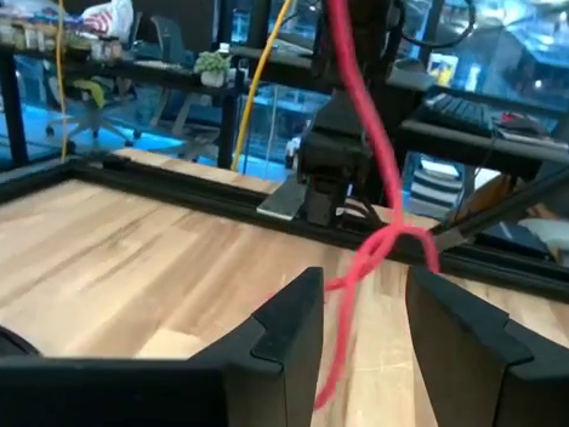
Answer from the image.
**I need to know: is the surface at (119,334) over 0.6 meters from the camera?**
No

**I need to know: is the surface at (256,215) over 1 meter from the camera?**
No

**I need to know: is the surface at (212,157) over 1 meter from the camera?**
Yes

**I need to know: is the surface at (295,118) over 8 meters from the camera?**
No

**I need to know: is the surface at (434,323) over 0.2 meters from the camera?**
No

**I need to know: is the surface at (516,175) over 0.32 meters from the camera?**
Yes

